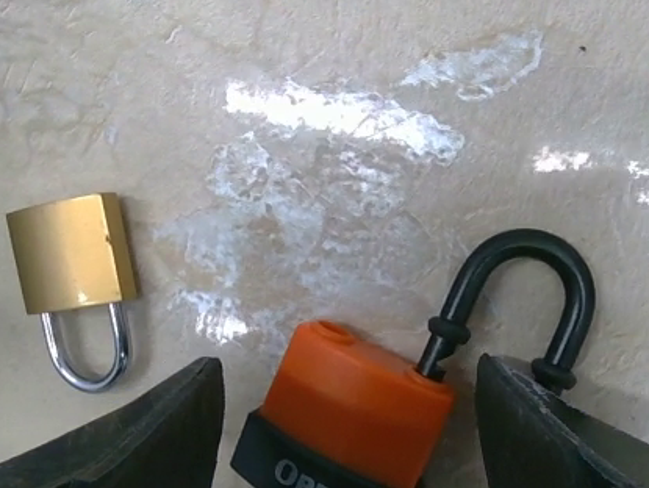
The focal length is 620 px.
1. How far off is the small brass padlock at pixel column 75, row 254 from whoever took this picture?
0.177 m
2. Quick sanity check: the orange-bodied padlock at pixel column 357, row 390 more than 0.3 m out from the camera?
no
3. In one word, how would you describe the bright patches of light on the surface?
Glare
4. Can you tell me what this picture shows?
Two padlocks, a closed gold-coloured one and an open orange and black one, lie on a scuffed beige surface with two dark gripper fingers at the bottom edge.
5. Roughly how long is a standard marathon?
A standard marathon is about 42.2 kilometres long.
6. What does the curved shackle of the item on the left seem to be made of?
Shiny silvery metal
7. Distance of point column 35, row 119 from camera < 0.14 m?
no
